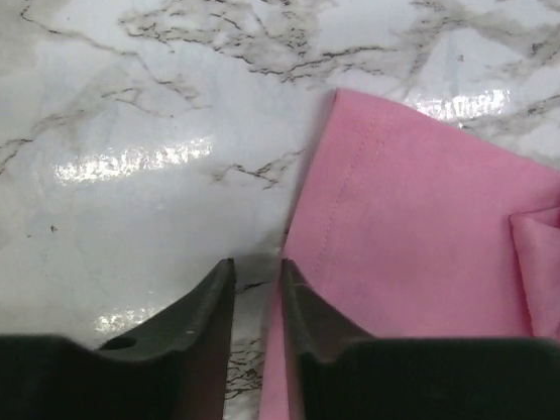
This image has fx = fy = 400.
Query: Which object has the greater depth, the spot at pixel (551, 125) or the spot at pixel (46, 25)?
(A) the spot at pixel (46, 25) (B) the spot at pixel (551, 125)
Result: (B) the spot at pixel (551, 125)
Query: Compared to the spot at pixel (313, 355), how much farther from the lens is the spot at pixel (283, 250)?
(A) 9.0 centimetres (B) 16.6 centimetres
Result: (A) 9.0 centimetres
Query: Compared with the spot at pixel (300, 139), is the spot at pixel (43, 352) closer to the camera?
(A) Yes (B) No
Result: (A) Yes
Query: Guess how far the spot at pixel (105, 385) is from the lens.
(A) 4.5 centimetres (B) 7.1 centimetres
Result: (A) 4.5 centimetres
